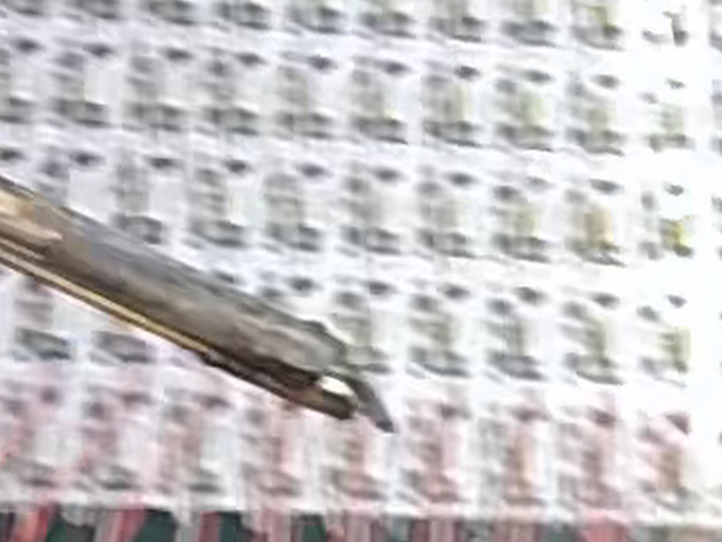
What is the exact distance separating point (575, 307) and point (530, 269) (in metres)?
0.02

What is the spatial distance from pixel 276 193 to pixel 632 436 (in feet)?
0.42

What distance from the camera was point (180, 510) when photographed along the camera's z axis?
37.8 cm

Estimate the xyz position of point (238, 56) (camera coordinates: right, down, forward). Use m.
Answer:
(-0.038, -0.067, 0.407)

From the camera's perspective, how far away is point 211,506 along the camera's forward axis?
0.38 metres

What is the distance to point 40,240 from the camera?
0.896 ft

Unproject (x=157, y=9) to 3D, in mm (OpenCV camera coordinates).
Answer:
(-63, -83, 411)

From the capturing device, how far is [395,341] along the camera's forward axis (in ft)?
1.26

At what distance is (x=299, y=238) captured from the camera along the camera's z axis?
39.1 cm

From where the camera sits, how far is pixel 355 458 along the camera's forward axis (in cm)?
37.8

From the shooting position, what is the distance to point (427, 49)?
40.3cm

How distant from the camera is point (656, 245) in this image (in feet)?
1.27

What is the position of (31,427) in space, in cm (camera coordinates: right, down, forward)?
(-9.1, 4.3, 38.6)

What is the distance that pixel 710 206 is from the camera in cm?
38.7

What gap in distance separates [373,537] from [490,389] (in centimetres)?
5.2

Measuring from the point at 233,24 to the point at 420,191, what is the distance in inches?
3.18
